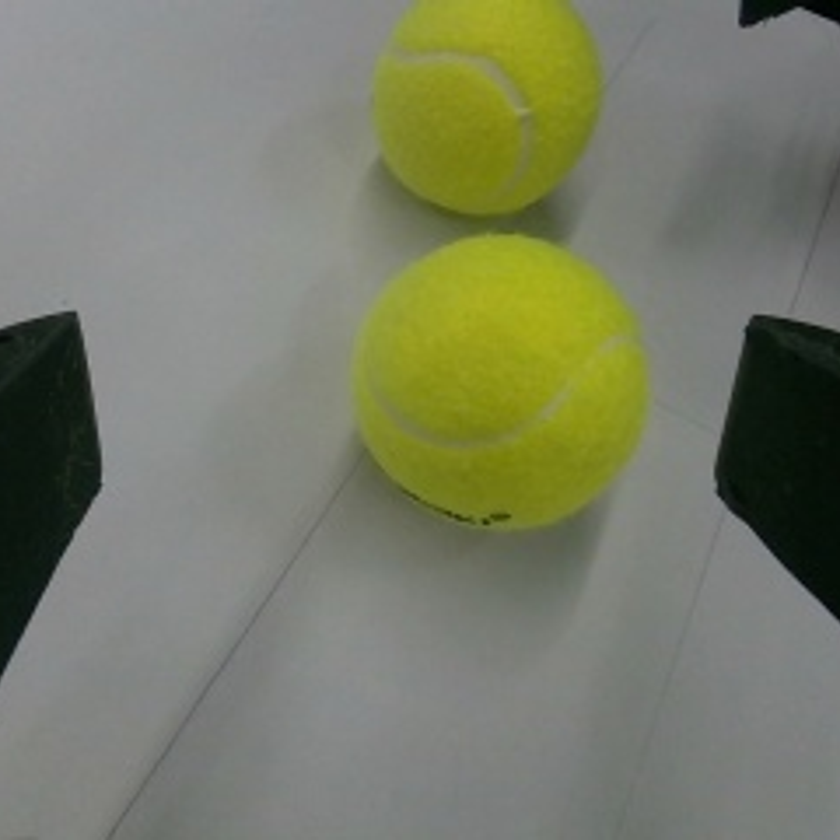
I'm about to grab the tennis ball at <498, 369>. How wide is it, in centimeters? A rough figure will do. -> 6 cm
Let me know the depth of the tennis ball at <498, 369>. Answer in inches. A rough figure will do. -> 6 in
